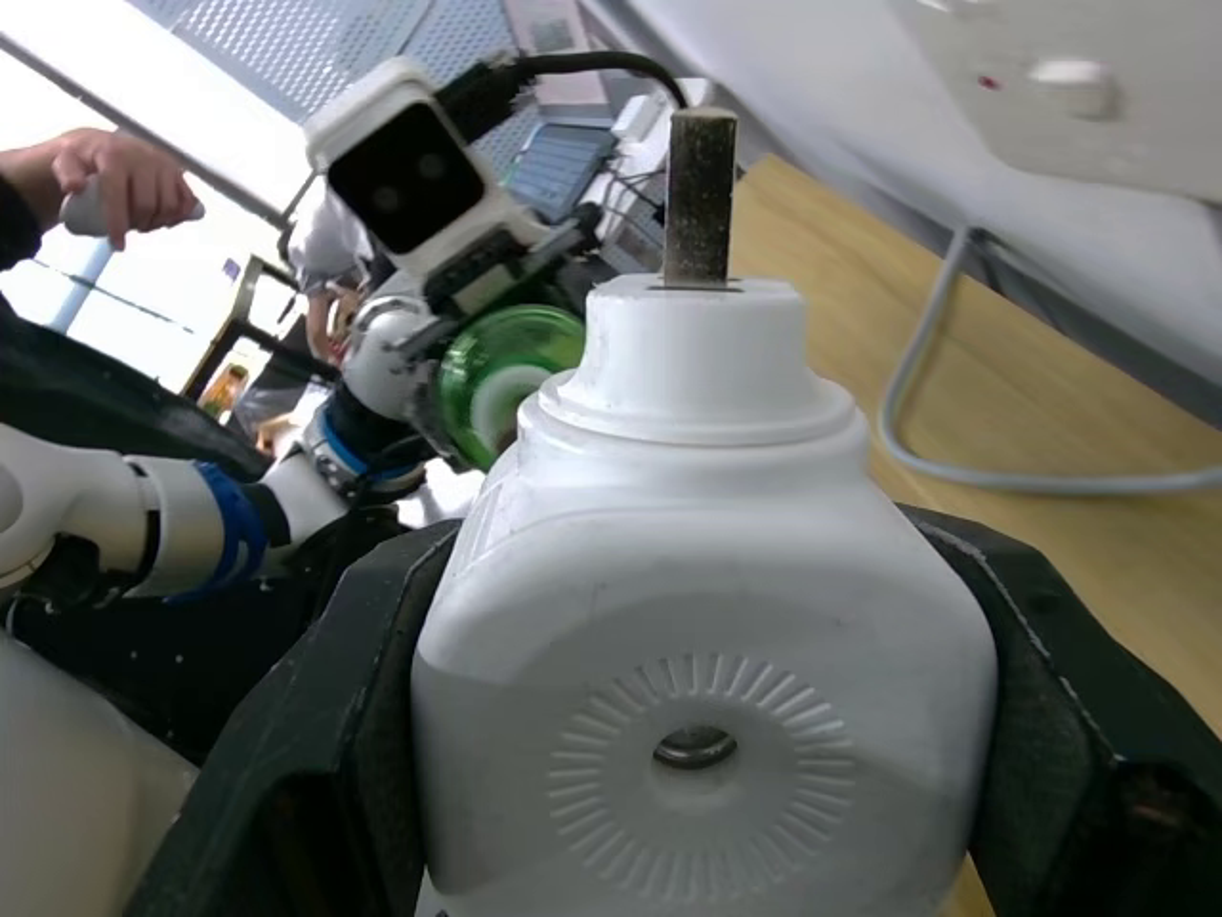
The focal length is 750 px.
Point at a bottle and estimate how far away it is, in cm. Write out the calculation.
Location: (707, 679)
Edge pixels: (436, 597), (970, 597)
Size in pixels = 970 - 436 = 534 px
Actual size ≈ 4.9 cm
Depth = focal length × actual size / size in pixels = 750 × 4.9 / 534 = 6.9 cm
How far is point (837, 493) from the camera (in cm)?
7.1
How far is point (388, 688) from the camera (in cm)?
6.6
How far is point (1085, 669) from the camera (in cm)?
6.2
